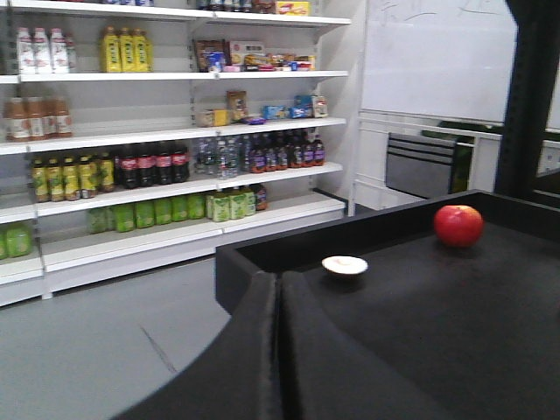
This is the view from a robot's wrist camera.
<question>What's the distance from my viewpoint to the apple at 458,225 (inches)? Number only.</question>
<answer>34.6</answer>
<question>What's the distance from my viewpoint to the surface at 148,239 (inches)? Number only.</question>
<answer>94.7</answer>
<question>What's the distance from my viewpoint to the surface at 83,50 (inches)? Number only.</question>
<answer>88.4</answer>
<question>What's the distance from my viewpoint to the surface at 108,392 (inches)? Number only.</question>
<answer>59.0</answer>
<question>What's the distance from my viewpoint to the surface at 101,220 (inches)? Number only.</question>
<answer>97.5</answer>
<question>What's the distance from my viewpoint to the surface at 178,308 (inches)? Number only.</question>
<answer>79.4</answer>
